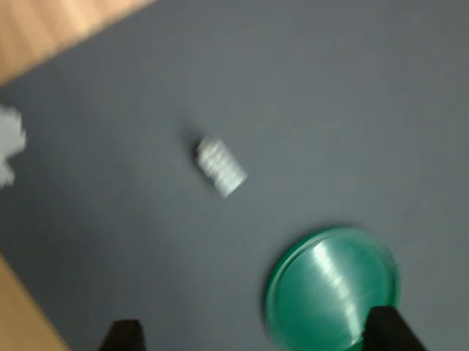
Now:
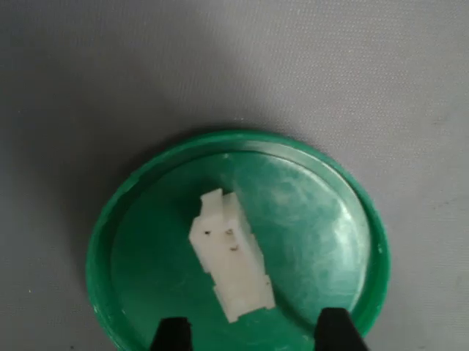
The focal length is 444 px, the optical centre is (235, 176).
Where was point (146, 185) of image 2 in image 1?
[297, 254]
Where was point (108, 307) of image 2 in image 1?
[270, 315]
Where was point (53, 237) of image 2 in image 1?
[245, 278]
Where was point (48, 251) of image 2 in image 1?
[241, 286]
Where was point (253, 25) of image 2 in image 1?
[347, 188]
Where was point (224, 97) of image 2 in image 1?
[332, 216]
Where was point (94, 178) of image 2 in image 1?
[270, 250]
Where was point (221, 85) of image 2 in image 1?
[332, 211]
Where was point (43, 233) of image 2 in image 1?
[241, 276]
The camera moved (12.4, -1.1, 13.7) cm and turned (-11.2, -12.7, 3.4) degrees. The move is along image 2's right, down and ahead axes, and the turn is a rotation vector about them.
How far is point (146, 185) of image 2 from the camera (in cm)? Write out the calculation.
Match in image 1: (297, 254)
Lens distortion: small
Without the rotation = (297, 254) rotated by (11.2, 12.7, -3.4) degrees = (403, 161)
Disparity in x = 403 - 146 = 257 px
Pixels from centre = 403 - 235 = 168 px
Depth = (focal length · move right - pixels from centre · move ahead) / disparity = (444 · 12.4 - 168 · 13.7) / 257 = (5505.6 - 2301.6) / 257 = 3204 / 257 = 12.5 cm
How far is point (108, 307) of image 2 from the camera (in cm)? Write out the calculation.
Match in image 1: (270, 315)
Lens distortion: small
Without the rotation = (270, 315) rotated by (11.2, 12.7, -3.4) degrees = (375, 223)
Disparity in x = 375 - 108 = 267 px
Pixels from centre = 375 - 235 = 140 px
Depth = (focal length · move right - pixels from centre · move ahead) / disparity = (444 · 12.4 - 140 · 13.7) / 267 = (5505.6 - 1918) / 267 = 3587.6 / 267 = 13.4 cm
